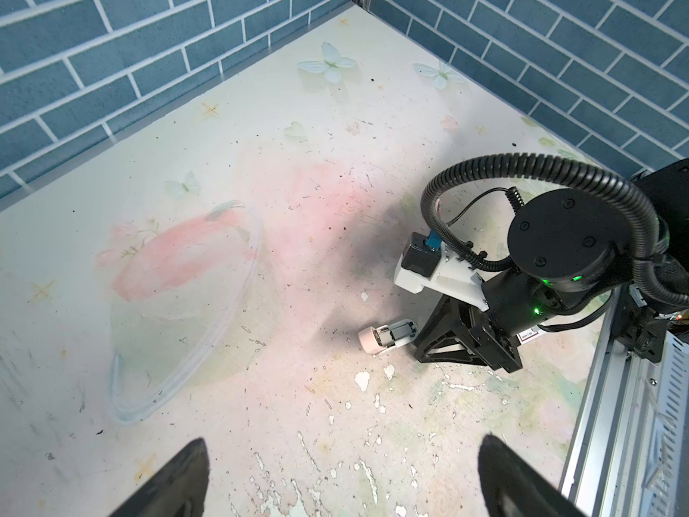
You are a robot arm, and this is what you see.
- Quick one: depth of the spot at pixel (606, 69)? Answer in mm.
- About 563 mm from the camera.
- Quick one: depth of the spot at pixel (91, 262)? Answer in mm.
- About 339 mm from the camera.
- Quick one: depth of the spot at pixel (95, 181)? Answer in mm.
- About 385 mm from the camera.
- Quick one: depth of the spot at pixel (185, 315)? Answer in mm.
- About 331 mm from the camera.
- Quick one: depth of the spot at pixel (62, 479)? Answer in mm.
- About 247 mm from the camera.
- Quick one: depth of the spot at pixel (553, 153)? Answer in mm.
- About 596 mm from the camera.
